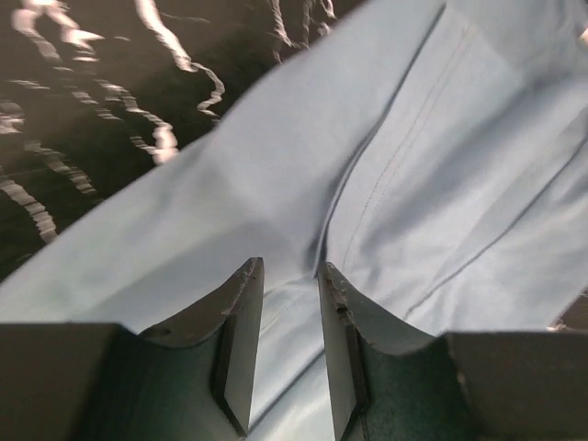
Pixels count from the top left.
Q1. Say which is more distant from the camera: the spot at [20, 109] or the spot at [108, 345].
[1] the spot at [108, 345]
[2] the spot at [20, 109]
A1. 2

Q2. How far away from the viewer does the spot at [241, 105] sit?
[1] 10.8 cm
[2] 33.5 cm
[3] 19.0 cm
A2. 3

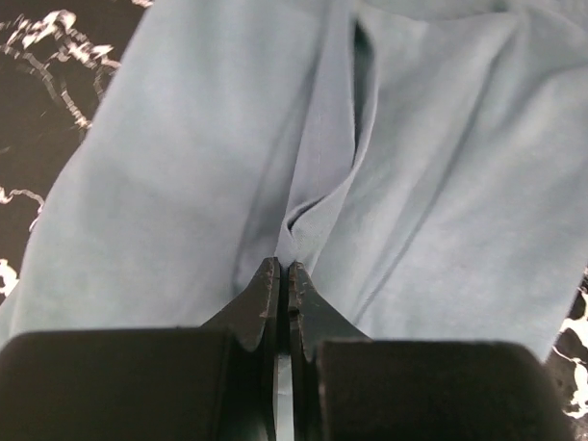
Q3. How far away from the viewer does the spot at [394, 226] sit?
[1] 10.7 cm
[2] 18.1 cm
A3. 2

